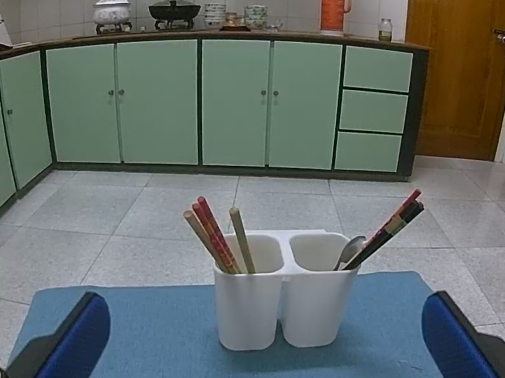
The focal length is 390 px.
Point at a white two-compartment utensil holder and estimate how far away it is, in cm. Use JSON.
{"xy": [283, 263], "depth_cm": 38.4}
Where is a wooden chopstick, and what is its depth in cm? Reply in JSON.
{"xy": [188, 214], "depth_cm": 29.7}
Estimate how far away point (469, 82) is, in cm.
246.0
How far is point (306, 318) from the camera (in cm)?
41.0
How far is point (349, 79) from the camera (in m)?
1.93
